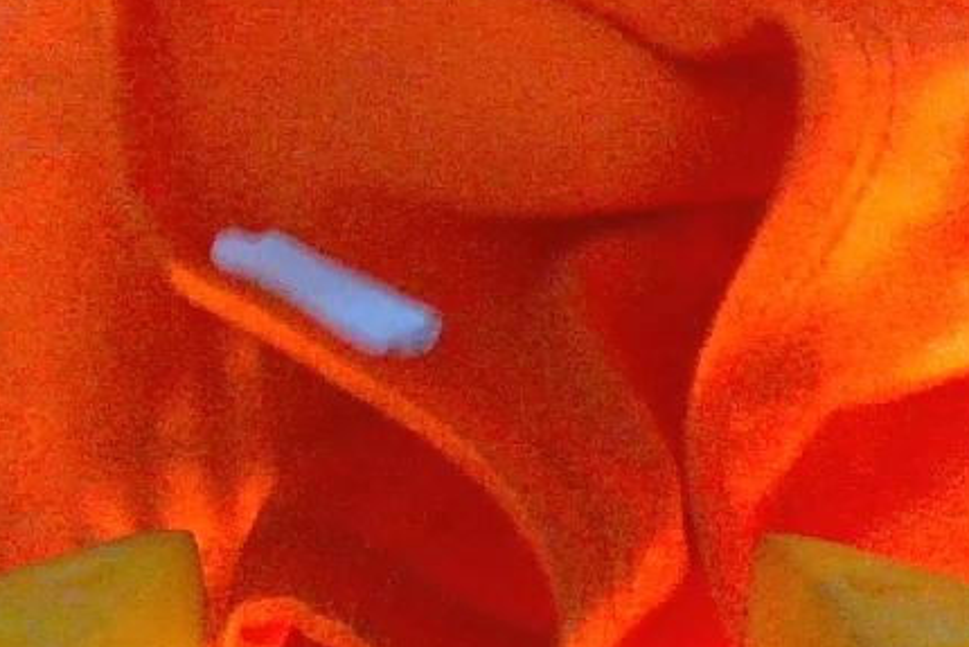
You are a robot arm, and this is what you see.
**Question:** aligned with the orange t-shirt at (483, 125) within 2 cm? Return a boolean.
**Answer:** False

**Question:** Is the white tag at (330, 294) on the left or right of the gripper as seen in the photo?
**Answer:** Left.

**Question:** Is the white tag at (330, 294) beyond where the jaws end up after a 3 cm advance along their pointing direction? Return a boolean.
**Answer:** False

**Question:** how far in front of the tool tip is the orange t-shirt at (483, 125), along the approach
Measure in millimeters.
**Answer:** 48 mm.

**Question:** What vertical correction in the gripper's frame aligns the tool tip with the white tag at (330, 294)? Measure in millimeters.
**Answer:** Up: 26 mm.

